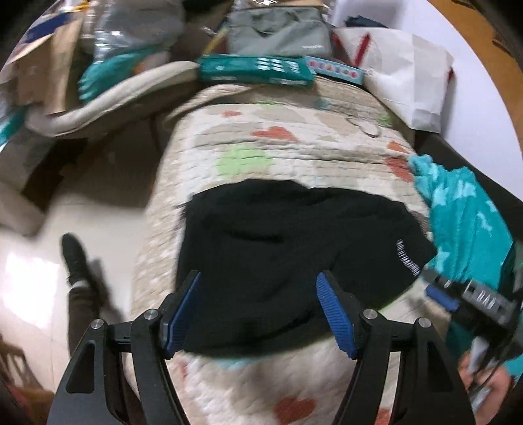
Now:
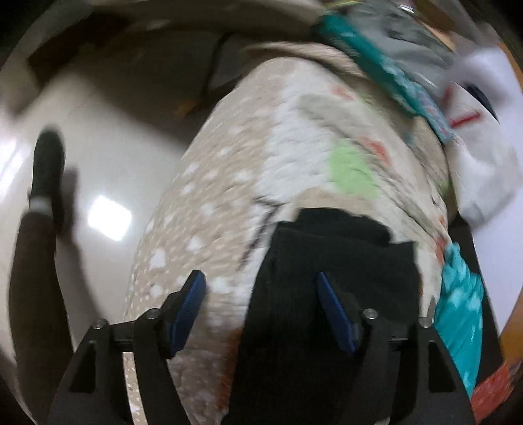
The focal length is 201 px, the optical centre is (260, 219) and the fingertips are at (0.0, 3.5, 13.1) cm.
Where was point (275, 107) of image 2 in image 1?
[181, 154]
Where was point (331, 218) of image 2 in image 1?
[217, 191]
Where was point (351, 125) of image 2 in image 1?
[239, 132]
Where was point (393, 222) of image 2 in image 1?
[301, 173]
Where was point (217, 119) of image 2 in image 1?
[157, 180]
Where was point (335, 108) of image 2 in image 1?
[224, 128]
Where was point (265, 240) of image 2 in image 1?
[183, 223]
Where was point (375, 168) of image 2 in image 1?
[265, 147]
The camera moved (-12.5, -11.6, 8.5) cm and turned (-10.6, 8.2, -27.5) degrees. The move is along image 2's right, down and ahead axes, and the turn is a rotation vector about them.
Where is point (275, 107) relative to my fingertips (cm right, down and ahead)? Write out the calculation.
Same point in image 1: (181, 154)
Lens distortion: too large to triangulate
Depth ≈ 20.7 cm
Right of the camera ≈ 1.7 cm
Down from the camera ≈ -13.0 cm
Offset = (right, down, depth) − fingertips = (1.7, -13.0, 20.7) − (0.0, 3.5, 13.1) = (1.7, -16.5, 7.6) cm
Between the fingers? no
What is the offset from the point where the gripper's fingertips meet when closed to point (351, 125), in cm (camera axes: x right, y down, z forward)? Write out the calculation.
Same point in image 1: (239, 132)
Lens distortion: too large to triangulate
Depth ≈ 25.2 cm
Right of the camera ≈ 13.5 cm
Down from the camera ≈ -13.9 cm
Offset = (right, down, depth) − fingertips = (13.5, -13.9, 25.2) − (0.0, 3.5, 13.1) = (13.5, -17.4, 12.1) cm
Between the fingers? no
